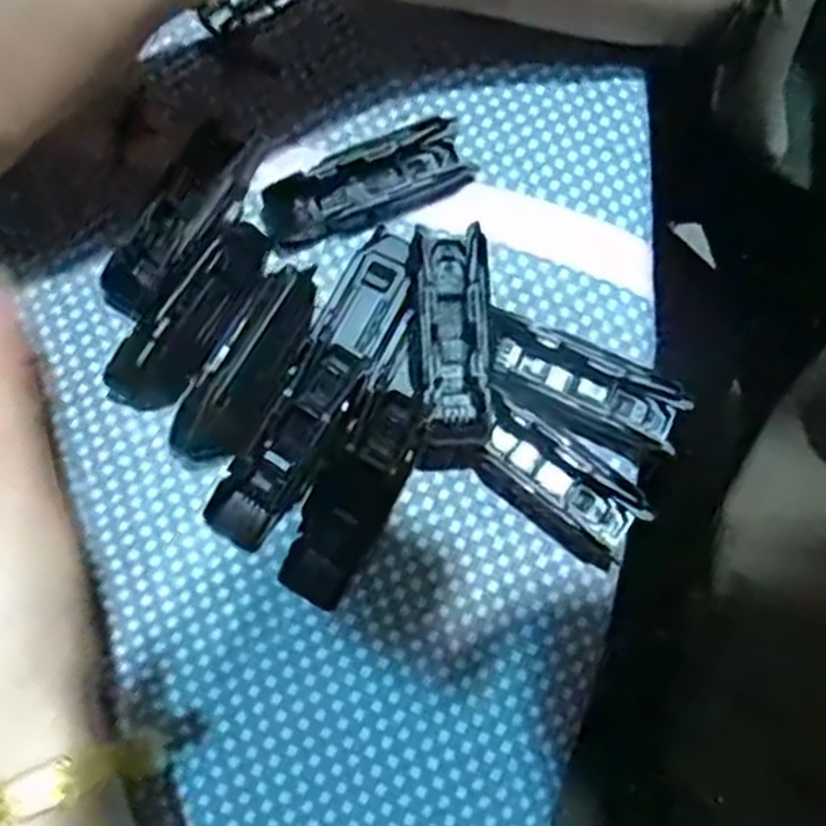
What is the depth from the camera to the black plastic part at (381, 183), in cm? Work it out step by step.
Opposite edges: (264, 228), (456, 150)
True span across the view ≈ 6.7 cm
Apparent span = √((456 - 264)² + (228 - 150)²) = 207 px
Focal length ≈ 910 px
Depth = focal length × true span / apparent span = 910 × 6.7 / 207 = 29.5 cm
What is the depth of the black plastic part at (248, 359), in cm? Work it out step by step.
Opposite edges: (313, 269), (187, 459)
True span across the view ≈ 7.0 cm
Apparent span = √((313 - 187)² + (459 - 269)²) = 228 px
Depth = focal length × true span / apparent span = 910 × 7.0 / 228 = 27.9 cm
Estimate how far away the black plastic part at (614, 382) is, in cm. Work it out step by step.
Opposite edges: (490, 311), (689, 408)
True span across the view ≈ 6.7 cm
Apparent span = √((689 - 490)² + (408 - 311)²) = 221 px
Depth = focal length × true span / apparent span = 910 × 6.7 / 221 = 27.6 cm
